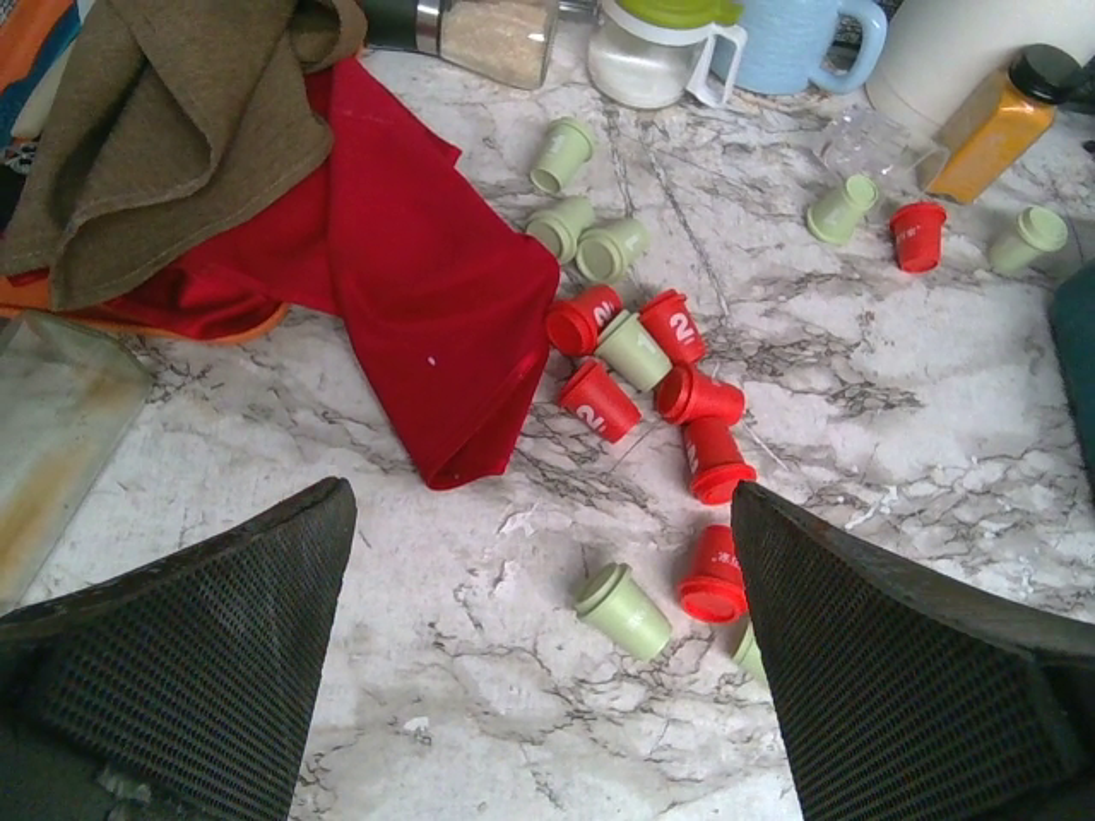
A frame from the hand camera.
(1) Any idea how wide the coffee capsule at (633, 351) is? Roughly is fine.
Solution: Roughly 3 centimetres.
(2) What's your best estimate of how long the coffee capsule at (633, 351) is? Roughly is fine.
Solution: Roughly 4 centimetres.
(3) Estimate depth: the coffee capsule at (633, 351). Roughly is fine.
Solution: Roughly 38 centimetres.
